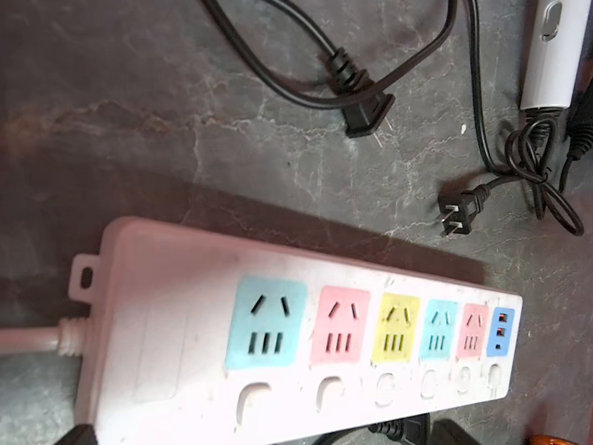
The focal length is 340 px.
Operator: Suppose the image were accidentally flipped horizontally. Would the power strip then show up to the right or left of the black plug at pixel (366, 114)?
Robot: right
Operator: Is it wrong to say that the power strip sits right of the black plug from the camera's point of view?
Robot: yes
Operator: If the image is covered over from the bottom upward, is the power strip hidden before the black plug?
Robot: yes
